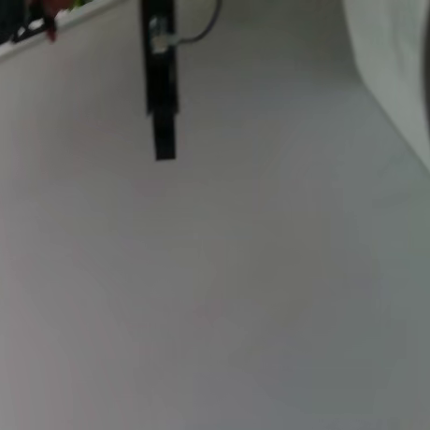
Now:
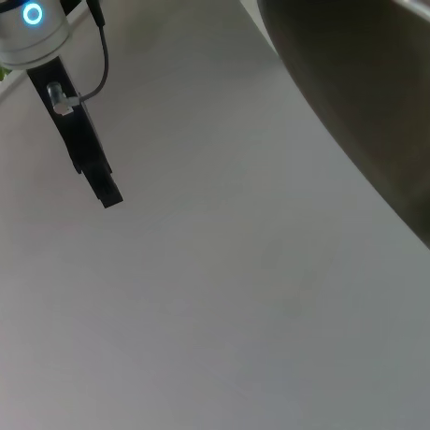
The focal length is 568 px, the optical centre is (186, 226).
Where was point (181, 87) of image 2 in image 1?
[253, 70]
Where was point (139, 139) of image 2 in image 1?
[195, 107]
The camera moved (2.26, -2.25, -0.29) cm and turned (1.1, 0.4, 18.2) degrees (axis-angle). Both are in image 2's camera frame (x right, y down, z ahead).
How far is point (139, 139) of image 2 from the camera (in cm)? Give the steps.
Match in image 1: (195, 107)
Lens distortion: small
Without the rotation = (195, 107) rotated by (-1.1, -0.4, -18.2) degrees = (155, 122)
Parallax in y = 122 - 139 = -17 px
Pixels from centre = 122 - 226 = -104 px
Depth = (focal length * move down - pixels from centre * move ahead) / parallax = (568 * (-2.25) - (-104) * (-0.29)) / (-17) = (-1278 - 30.16) / (-17) = -1308.16 / (-17) = 77.0 cm
